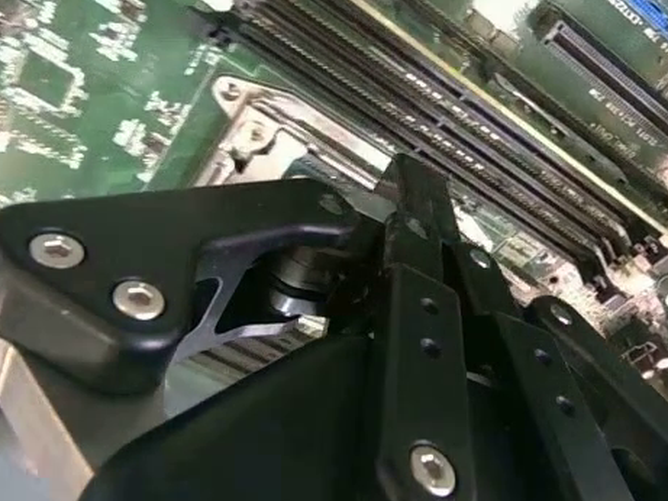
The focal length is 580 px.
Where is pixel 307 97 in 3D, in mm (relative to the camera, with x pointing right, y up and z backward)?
(-8, 45, -167)

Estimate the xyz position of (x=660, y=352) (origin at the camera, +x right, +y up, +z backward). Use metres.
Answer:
(0.121, -0.038, -0.207)

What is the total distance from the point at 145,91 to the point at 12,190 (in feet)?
0.21

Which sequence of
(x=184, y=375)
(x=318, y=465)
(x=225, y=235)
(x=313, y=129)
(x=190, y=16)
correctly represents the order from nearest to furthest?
1. (x=318, y=465)
2. (x=225, y=235)
3. (x=190, y=16)
4. (x=313, y=129)
5. (x=184, y=375)

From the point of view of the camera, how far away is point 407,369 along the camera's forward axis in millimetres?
77

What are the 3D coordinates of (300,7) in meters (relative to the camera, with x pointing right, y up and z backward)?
(-0.009, 0.063, -0.147)

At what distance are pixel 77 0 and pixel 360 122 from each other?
0.08 m

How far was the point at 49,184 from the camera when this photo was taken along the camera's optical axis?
19.4cm

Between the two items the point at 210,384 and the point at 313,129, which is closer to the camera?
the point at 313,129

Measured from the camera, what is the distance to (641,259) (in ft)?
0.57

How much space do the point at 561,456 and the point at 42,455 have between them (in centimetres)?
6.3

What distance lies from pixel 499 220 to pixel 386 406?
0.425 feet

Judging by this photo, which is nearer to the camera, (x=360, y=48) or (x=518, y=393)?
(x=518, y=393)

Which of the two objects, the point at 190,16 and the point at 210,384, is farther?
the point at 210,384

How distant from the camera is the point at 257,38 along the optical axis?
15.1 centimetres

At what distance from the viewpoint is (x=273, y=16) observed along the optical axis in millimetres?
148

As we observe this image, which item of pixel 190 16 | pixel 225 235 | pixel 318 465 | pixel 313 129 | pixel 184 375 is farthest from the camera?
pixel 184 375

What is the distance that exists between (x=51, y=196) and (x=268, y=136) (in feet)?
0.27

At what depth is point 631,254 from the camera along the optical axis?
0.17 m

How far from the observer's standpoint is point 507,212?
18.2 centimetres

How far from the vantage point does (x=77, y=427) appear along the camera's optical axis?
6.7 cm

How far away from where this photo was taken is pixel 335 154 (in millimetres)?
173

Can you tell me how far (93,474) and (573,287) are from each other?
0.583 ft
